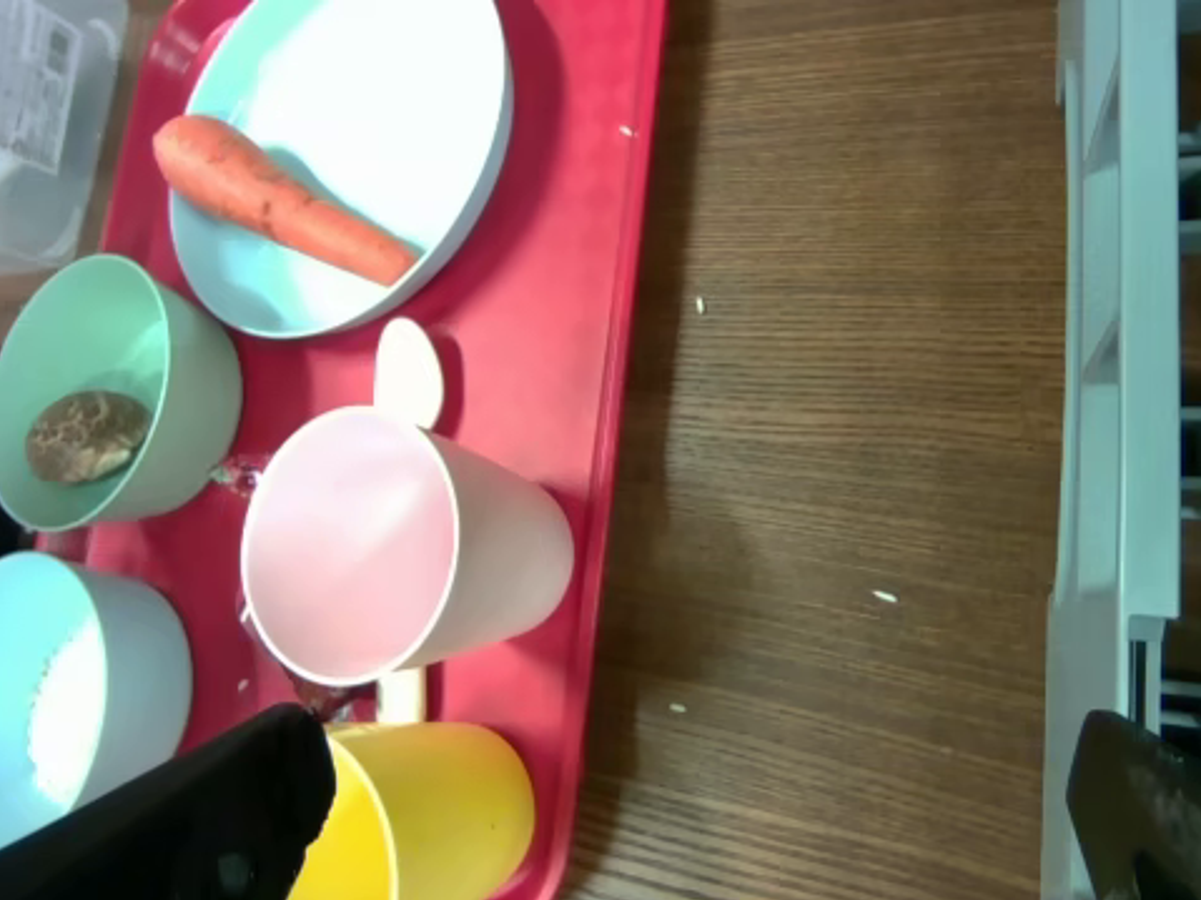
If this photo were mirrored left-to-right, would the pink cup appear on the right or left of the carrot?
Left.
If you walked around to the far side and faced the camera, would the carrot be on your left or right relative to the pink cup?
Right.
